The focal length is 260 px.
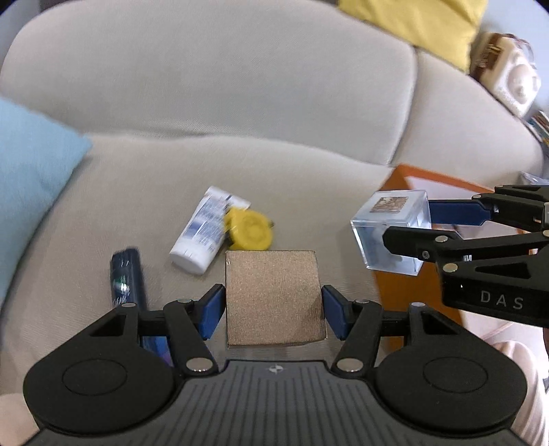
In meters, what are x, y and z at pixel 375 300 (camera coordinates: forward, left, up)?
(0.288, -0.115, -0.088)

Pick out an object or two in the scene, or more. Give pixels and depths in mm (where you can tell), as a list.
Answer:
- dark blue bottle (125,278): 204 mm
- yellow tape measure (250,230): 274 mm
- cube (372,245)
- white tube (205,236): 261 mm
- brown cardboard box (274,296): 131 mm

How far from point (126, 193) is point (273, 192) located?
20.3 centimetres

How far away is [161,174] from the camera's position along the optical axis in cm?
32.3

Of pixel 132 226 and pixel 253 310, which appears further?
pixel 132 226

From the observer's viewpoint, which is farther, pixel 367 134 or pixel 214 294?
pixel 367 134

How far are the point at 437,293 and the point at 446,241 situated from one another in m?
0.09

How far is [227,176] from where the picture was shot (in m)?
0.35

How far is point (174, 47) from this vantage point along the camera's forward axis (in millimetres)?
322

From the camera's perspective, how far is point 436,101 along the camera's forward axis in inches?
17.73

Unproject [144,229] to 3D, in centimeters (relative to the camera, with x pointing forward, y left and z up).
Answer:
(27.1, 16.0, -0.1)

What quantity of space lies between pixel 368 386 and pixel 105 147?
0.44m

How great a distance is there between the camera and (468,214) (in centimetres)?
20.0

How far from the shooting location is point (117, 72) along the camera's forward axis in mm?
320

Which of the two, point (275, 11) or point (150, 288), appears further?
point (275, 11)

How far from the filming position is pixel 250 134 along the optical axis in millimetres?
437

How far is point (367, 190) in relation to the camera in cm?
41.4

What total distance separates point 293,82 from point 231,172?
7.88 inches
